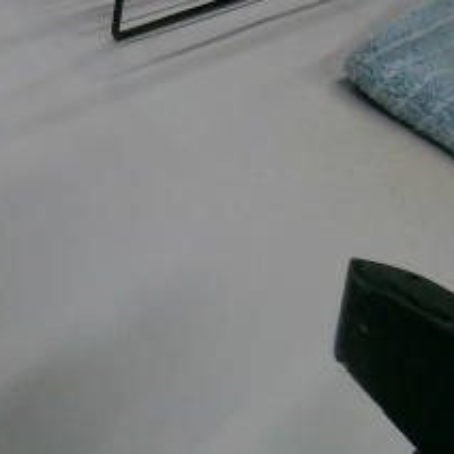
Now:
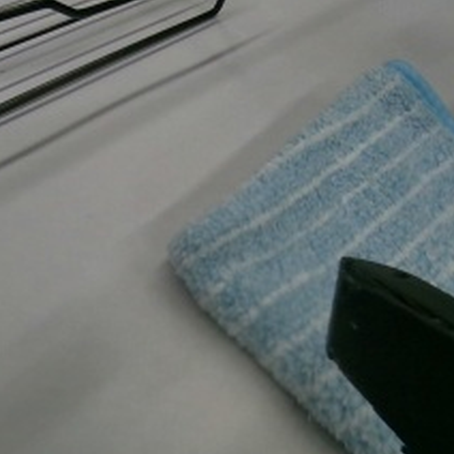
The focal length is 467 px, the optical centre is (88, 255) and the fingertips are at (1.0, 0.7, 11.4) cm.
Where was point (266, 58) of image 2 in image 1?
out of view
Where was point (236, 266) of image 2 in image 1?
[401, 63]
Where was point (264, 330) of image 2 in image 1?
[426, 97]
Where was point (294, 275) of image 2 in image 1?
[441, 68]
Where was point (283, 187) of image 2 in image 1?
[435, 14]
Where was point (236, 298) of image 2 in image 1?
[404, 79]
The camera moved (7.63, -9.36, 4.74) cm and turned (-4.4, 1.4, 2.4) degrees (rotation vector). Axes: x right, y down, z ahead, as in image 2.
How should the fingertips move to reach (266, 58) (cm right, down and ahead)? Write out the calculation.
Same point in image 1: out of view, so can't triangulate
Depth by eye ≈ 25.0 cm
Right of the camera = (x - centre x) · depth / focal length = (266 - 88) · 25.0 / 467 = 9.5 cm
Down from the camera = (y - centre y) · depth / focal length = (58 - 255) · 25.0 / 467 = -10.5 cm
From the fingertips = (right, down, depth) - fingertips = (9.5, -10.5, 25.0) - (1.0, 0.7, 11.4) = (8.5, -11.2, 13.6) cm
Between the fingers? no
